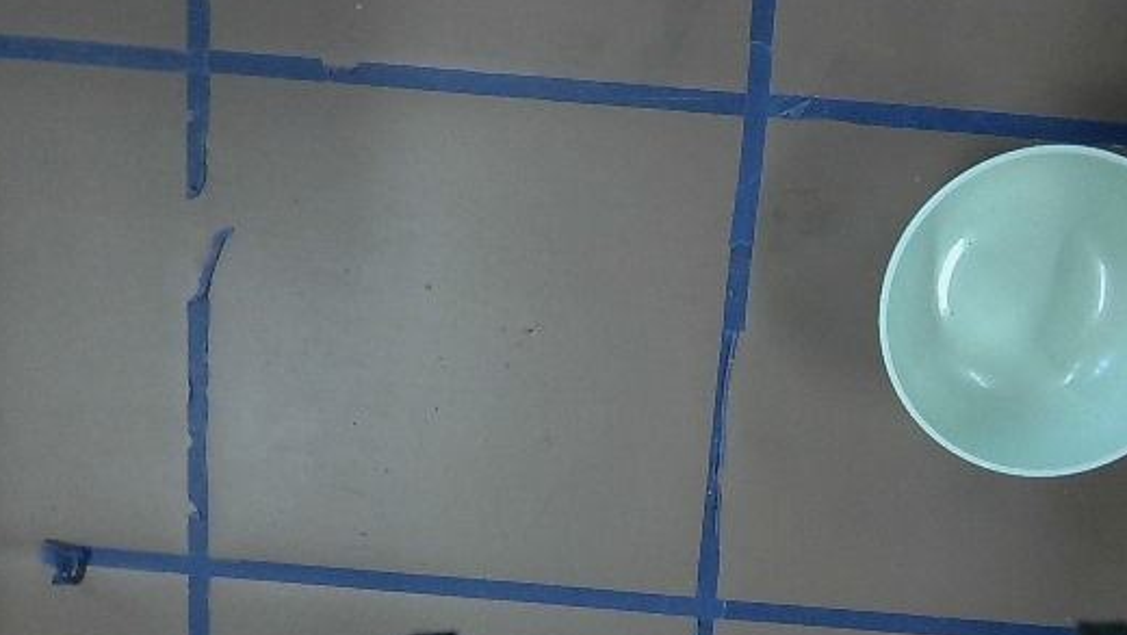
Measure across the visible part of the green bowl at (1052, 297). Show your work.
Physical size ≈ 13.4 cm
Edges: (1050, 146), (1050, 475)
Apparent size = 475 - 146 = 329 px
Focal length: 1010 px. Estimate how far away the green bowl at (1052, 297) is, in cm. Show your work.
Depth = focal length × physical size / apparent size = 1010 × 13.4 / 329 = 41.1 cm
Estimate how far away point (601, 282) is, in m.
0.460
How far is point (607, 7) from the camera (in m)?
0.438
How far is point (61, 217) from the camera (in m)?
0.458
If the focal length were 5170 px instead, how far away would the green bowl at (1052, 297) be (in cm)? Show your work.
Depth = focal length × physical size / apparent size = 5170 × 13.4 / 329 = 210.6 cm
